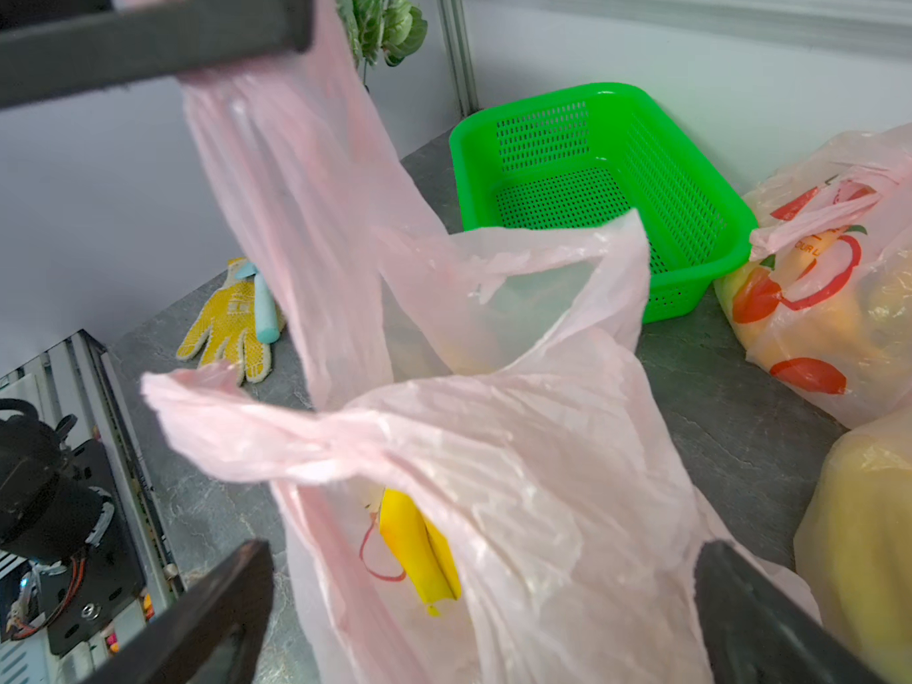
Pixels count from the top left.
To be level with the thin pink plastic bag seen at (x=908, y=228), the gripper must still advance 258 mm.
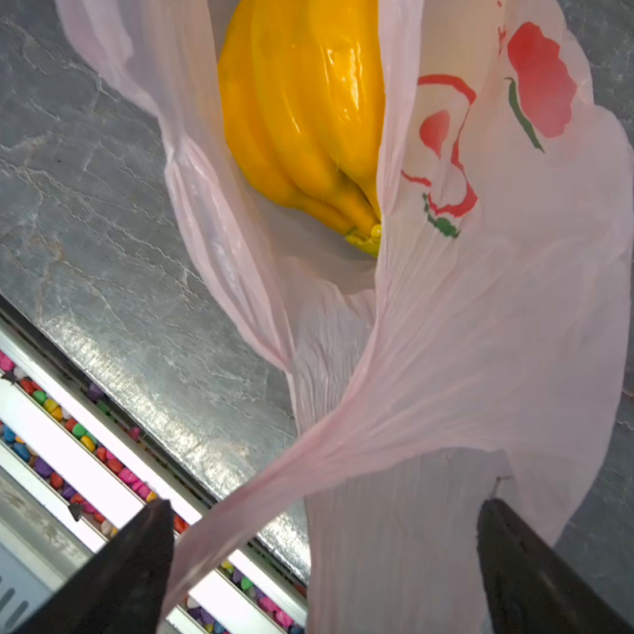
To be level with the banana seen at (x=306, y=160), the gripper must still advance 136 mm.
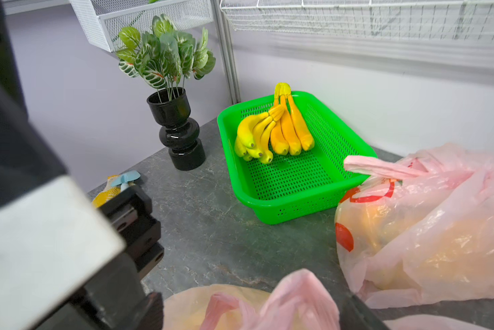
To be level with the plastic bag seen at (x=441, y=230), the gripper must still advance 138 mm.
